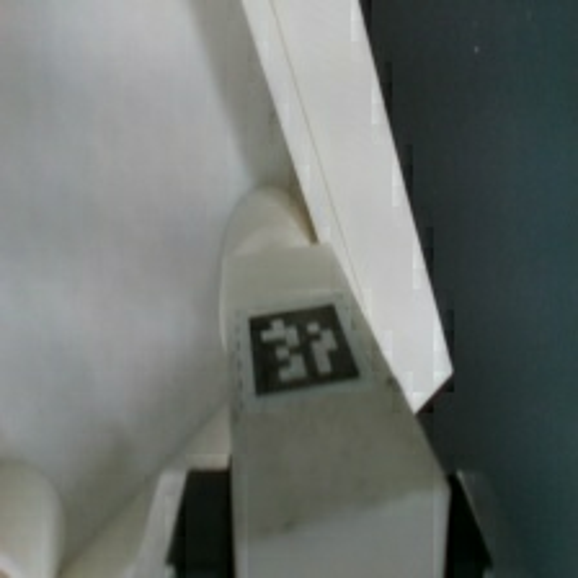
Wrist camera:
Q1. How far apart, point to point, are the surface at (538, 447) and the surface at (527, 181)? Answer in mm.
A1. I get 78 mm.

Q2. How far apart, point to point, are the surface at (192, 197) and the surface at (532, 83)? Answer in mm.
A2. I get 129 mm.

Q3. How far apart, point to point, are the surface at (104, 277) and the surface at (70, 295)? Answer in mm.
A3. I get 12 mm.

